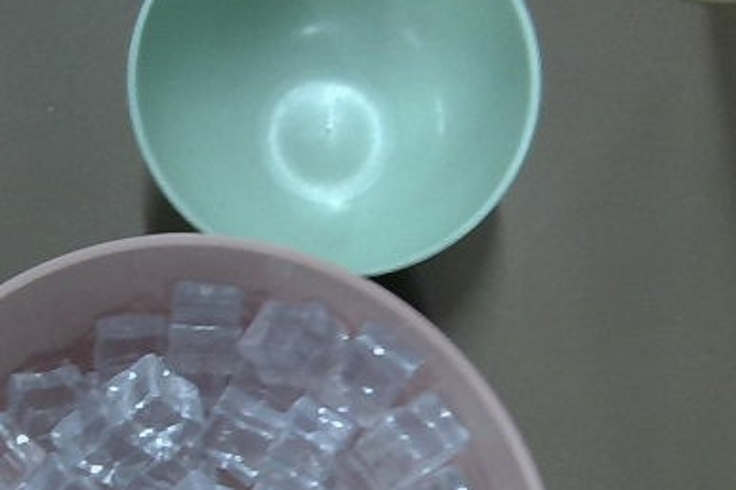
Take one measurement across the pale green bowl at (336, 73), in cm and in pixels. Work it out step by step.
Physical size ~ 13.4 cm
Edge pixels: (130, 95), (538, 95)
Apparent size = 538 - 130 = 408 px
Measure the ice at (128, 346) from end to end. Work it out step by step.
Physical size ~ 2.3 cm
Edge pixels: (94, 346), (164, 346)
Apparent size = 164 - 94 = 70 px
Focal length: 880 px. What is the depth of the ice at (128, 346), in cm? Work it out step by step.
Distance from the camera = focal length * physical size / apparent size = 880 * 2.3 / 70 = 28.9 cm
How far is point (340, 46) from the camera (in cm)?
34.2
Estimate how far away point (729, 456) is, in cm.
33.2
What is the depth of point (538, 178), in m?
0.343
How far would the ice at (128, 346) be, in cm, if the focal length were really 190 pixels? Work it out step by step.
Distance from the camera = focal length * physical size / apparent size = 190 * 2.3 / 70 = 6.2 cm
